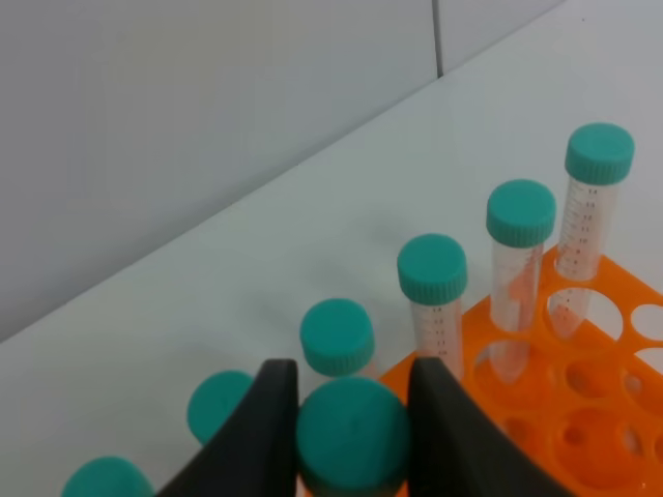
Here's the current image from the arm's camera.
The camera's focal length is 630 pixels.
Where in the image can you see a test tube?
(352,440)
